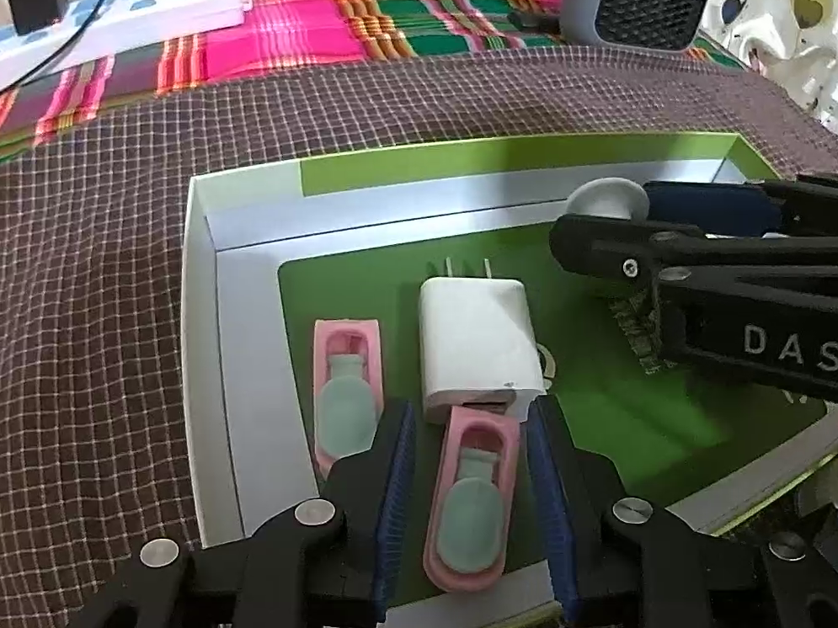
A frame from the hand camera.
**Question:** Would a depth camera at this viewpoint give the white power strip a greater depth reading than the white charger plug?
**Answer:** yes

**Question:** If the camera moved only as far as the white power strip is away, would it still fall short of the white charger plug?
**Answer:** no

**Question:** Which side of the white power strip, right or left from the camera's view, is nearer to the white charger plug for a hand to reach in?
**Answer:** right

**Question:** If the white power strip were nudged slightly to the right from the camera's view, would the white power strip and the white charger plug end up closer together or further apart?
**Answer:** closer together

